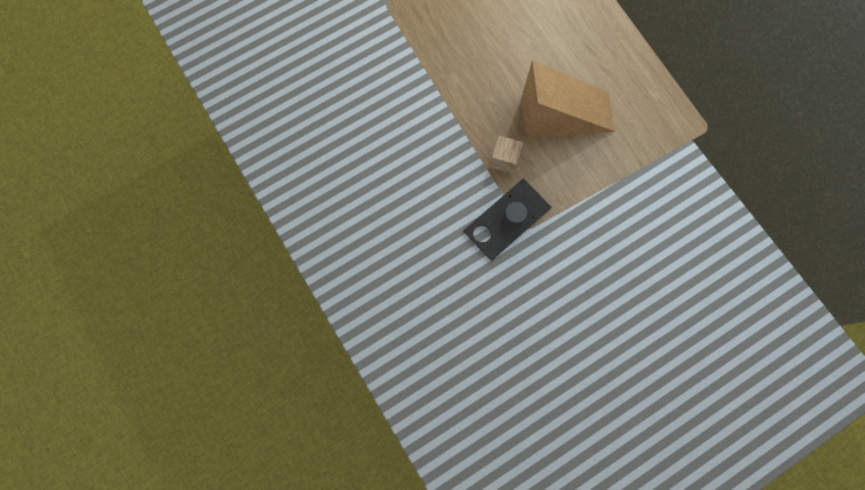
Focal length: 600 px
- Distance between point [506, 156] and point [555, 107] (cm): 11.8
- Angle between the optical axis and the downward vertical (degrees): 14
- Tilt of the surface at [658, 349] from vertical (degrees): 90
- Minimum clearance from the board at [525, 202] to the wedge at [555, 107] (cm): 8.2
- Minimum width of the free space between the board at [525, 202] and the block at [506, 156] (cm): 1.9
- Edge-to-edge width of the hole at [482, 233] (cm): 3.2
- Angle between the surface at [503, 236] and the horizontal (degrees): 0
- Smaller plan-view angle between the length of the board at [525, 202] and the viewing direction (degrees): 49
